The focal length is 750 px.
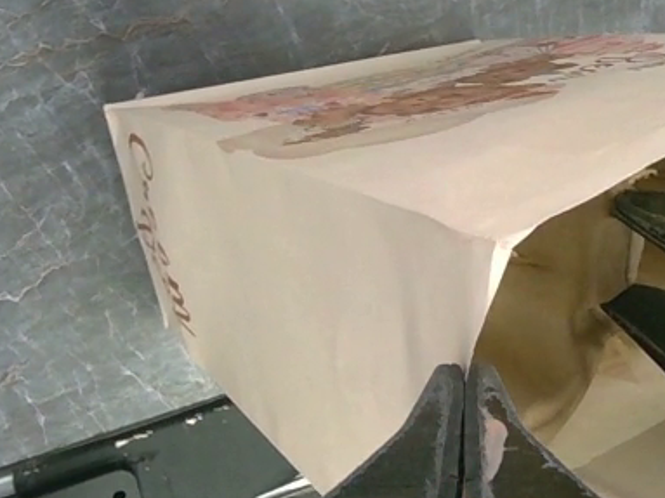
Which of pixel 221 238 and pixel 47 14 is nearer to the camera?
pixel 221 238

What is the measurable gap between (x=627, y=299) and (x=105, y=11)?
26.1 centimetres

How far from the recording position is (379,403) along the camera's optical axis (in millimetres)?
173

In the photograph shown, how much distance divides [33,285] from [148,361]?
0.215 ft

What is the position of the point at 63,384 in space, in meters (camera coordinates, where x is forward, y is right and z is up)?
(0.388, -0.127, -0.066)

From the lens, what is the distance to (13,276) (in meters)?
0.369

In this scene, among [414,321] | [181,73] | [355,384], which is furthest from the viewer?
[181,73]

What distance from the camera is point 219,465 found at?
16.88 inches

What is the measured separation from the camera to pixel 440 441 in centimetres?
9.8

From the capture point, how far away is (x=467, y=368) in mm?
132

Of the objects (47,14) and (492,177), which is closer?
(492,177)

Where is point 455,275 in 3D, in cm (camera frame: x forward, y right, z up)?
(13.3, 2.2, -0.5)

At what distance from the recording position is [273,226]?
206mm

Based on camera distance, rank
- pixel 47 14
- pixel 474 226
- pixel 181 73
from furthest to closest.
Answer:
pixel 181 73, pixel 47 14, pixel 474 226

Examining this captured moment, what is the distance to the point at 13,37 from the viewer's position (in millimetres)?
348

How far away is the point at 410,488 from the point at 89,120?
0.318 m

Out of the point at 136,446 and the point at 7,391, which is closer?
the point at 7,391

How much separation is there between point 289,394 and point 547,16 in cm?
32.7

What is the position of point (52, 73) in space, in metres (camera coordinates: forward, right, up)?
(0.357, -0.119, 0.076)

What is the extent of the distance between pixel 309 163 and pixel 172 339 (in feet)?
0.788

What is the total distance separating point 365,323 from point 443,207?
41 millimetres

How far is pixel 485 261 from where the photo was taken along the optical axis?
124 millimetres

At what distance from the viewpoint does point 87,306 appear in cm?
38.4
